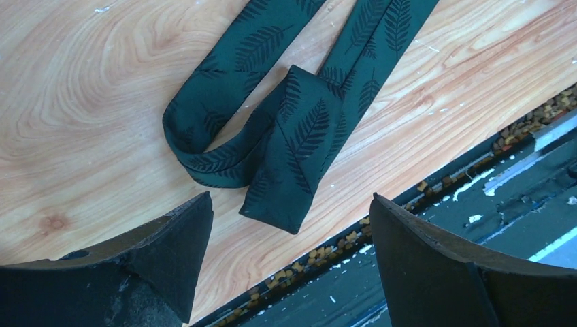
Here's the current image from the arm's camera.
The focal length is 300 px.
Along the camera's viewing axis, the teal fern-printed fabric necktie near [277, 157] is 17.1 cm out.
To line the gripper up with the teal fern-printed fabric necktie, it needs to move 0.8 cm left.
